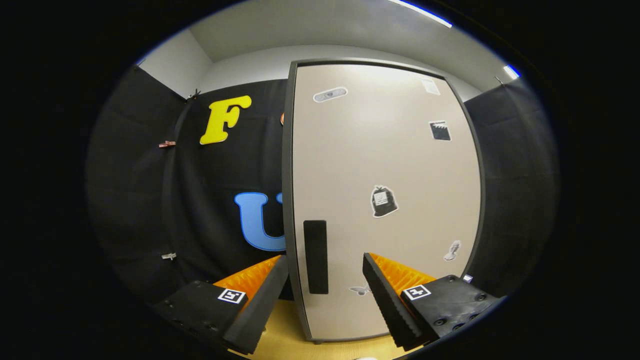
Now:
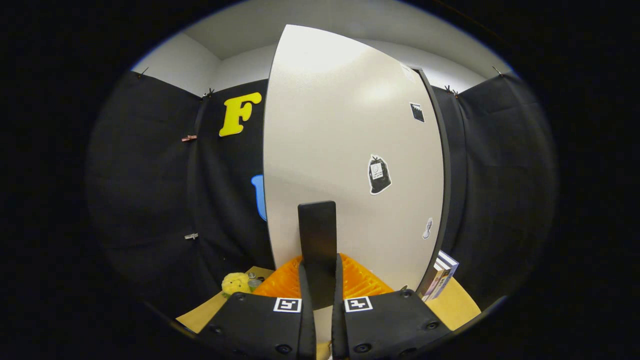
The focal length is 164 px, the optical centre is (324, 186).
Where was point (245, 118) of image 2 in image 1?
[230, 124]
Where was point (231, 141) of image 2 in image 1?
[215, 150]
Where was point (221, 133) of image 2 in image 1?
[202, 140]
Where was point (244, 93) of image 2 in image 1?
[233, 96]
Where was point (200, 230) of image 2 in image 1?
[178, 250]
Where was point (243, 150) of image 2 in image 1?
[228, 161]
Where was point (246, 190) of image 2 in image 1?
[228, 208]
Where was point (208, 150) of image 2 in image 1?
[186, 159]
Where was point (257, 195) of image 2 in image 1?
[242, 214]
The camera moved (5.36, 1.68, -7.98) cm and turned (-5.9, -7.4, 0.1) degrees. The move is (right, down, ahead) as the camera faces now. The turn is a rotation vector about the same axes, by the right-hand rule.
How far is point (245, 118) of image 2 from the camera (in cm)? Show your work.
Same point in image 1: (230, 124)
Lens distortion: too large to triangulate
Depth ≈ 74.0 cm
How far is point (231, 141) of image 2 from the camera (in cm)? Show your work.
Same point in image 1: (215, 150)
Lens distortion: too large to triangulate
Depth ≈ 75.2 cm
